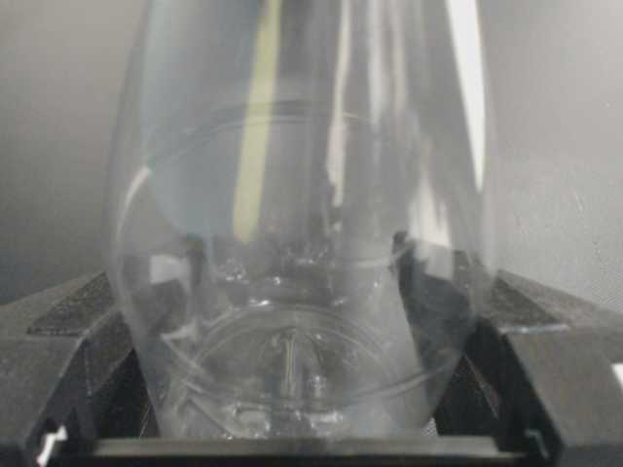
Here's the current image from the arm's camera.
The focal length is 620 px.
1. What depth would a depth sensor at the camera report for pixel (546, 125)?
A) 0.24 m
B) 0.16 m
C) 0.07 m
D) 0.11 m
B
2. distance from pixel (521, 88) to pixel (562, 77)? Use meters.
0.01 m
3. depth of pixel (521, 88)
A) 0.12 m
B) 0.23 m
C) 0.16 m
C
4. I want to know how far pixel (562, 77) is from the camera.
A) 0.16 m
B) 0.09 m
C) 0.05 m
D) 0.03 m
A
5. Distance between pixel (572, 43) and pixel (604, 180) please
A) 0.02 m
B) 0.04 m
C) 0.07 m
B
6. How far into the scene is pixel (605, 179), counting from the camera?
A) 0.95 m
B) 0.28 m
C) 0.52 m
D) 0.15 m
D
